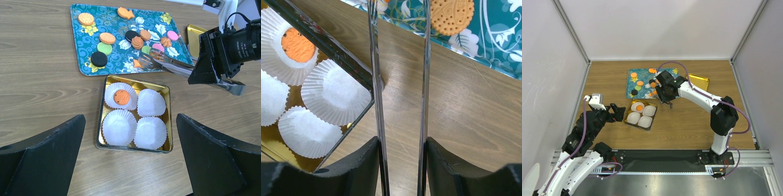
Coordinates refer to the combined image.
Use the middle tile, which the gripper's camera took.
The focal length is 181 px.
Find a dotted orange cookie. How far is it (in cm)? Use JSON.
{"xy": [452, 16], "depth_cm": 19.0}
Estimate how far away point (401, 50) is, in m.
0.221
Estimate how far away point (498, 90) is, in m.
0.228
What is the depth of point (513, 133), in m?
0.247
